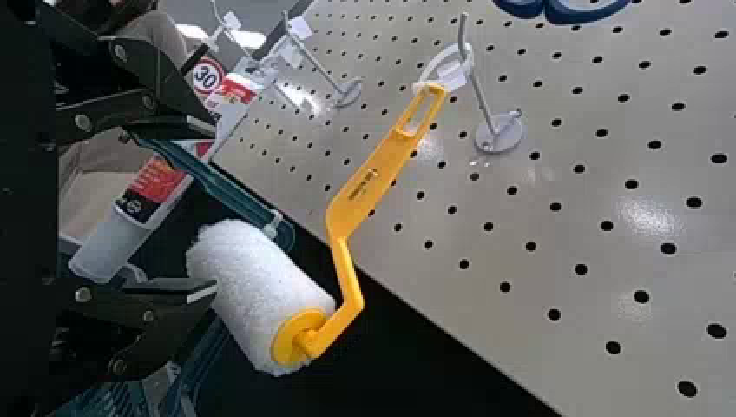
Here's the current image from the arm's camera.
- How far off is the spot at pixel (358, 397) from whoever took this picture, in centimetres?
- approx. 23.5 cm
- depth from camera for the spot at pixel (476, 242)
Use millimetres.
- approx. 240 mm
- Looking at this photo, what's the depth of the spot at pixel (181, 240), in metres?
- approx. 0.447 m
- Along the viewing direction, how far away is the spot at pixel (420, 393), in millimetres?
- approx. 216 mm
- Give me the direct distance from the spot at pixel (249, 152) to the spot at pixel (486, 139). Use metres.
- approx. 0.270 m
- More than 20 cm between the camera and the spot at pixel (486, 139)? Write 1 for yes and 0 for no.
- 1
